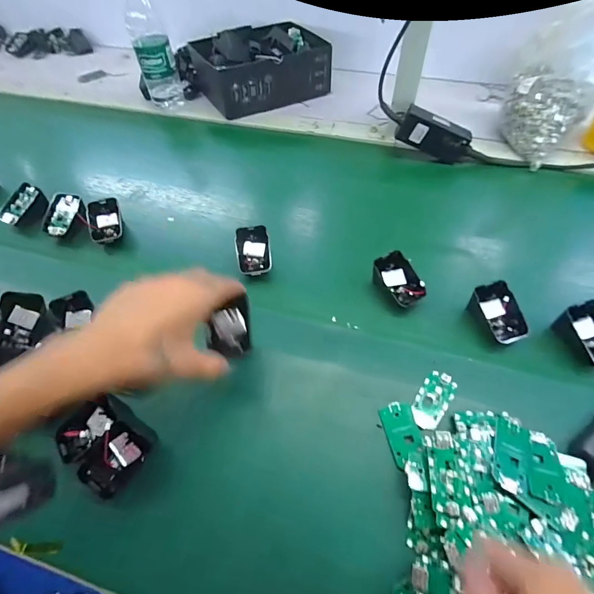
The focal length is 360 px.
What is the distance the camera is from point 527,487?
31.6 centimetres

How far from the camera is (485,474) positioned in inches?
12.57

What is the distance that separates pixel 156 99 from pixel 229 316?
62.9 centimetres

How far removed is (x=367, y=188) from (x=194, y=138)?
39.7cm

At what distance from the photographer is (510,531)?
0.979ft

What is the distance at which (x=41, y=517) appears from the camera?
0.34 metres

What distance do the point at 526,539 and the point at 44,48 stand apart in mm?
1426

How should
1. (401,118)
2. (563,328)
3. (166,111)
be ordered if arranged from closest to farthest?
(563,328) < (401,118) < (166,111)

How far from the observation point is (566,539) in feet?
0.97

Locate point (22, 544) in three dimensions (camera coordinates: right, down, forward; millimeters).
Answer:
(-243, 219, 320)

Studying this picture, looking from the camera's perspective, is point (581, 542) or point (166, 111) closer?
point (581, 542)

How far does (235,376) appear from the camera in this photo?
41.2 centimetres

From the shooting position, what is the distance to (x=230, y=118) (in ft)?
2.37

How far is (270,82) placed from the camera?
70.6 cm

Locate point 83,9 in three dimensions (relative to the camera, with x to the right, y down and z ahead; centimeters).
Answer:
(-70.6, -95.1, 119.6)

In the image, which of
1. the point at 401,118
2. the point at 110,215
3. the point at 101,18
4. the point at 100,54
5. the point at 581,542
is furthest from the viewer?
the point at 101,18

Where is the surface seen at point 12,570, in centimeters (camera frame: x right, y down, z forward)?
(-38.7, 37.3, 49.2)

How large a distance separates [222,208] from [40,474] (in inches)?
16.69

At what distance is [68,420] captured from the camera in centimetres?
35.9

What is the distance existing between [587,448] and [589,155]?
525 mm

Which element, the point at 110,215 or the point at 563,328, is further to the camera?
the point at 110,215

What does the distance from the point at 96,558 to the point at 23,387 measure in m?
0.25
